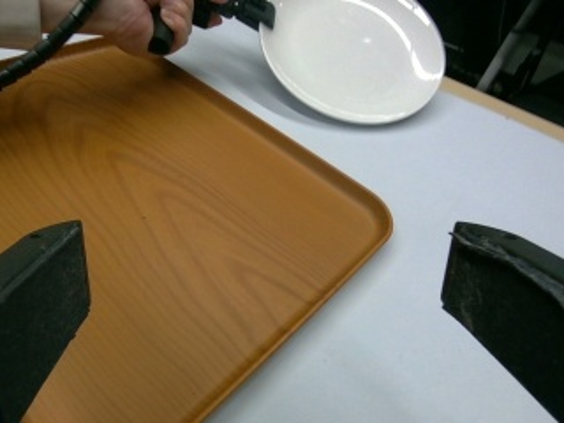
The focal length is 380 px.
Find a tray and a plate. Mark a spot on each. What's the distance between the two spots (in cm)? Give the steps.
Tray: at (150, 219), depth ≈ 26.8 cm
Plate: at (356, 53), depth ≈ 41.2 cm
Offset across the image ≈ 26.0 cm
Depth offset = 41.2 - 26.8 = 14.4 cm
Distance = sqrt(offset across the image^2 + depth offset^2) = sqrt(26.0^2 + 14.4^2) = 29.7 cm
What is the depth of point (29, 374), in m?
0.068
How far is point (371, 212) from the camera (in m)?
0.290
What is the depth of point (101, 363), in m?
0.198
